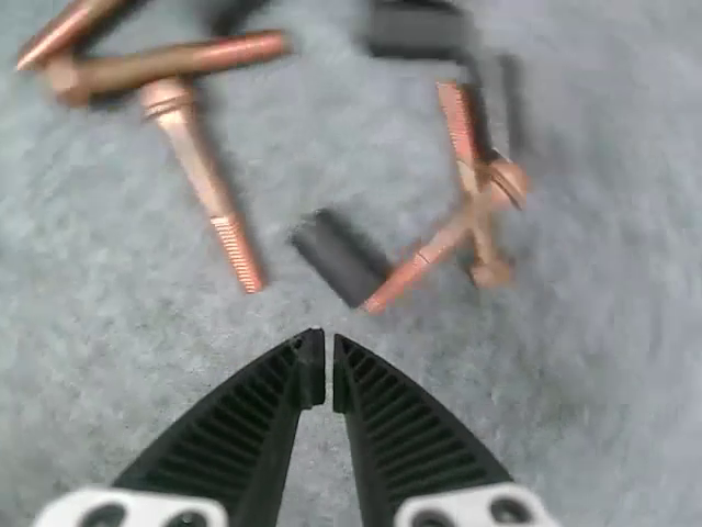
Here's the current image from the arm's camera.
Which is the far one, the point at (93, 65) or the point at (312, 418)?
=> The point at (312, 418), by depth.
Where in the image do you see a black sleeve, and how far from the camera (in cm)?
=> (341, 258), 17.5 centimetres
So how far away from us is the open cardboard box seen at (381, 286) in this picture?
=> I can't find the open cardboard box in this picture.
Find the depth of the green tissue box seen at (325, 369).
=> I can't find the green tissue box in this picture.
